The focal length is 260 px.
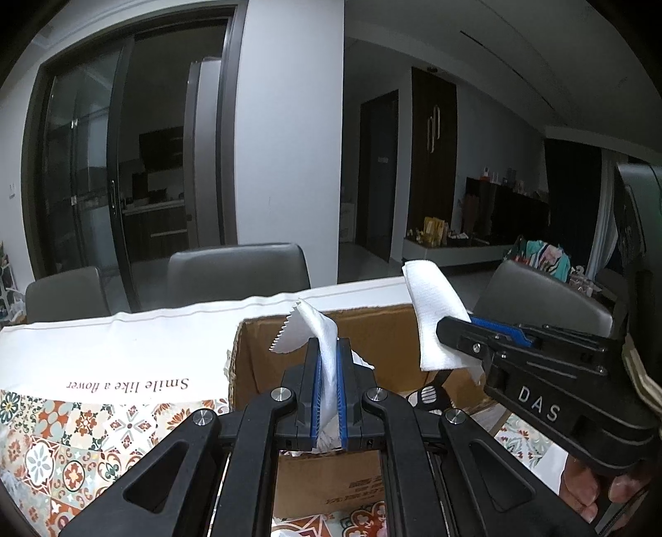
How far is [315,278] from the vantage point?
154.7cm

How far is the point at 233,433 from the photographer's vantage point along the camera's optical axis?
0.064 meters

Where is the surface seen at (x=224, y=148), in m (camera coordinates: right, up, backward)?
(-0.524, 0.670, -1.088)

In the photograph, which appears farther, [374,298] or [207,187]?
[207,187]

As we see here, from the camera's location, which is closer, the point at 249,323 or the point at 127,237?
the point at 249,323

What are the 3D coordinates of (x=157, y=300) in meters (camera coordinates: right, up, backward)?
(-1.627, -0.185, -2.027)

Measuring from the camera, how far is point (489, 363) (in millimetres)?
89

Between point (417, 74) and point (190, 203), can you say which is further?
point (417, 74)

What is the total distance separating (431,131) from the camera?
83.44 inches

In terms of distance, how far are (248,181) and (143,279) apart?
2.183m

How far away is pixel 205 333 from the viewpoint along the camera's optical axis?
44.0 cm

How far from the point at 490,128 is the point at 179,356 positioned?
12.368 feet

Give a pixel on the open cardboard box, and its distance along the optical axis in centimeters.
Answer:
(265,372), 25.1 centimeters

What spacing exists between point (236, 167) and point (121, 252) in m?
0.860

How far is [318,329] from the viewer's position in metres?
0.120

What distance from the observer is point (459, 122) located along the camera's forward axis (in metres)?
2.217

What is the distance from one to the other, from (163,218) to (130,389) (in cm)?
309.5

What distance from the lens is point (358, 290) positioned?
2.084 feet
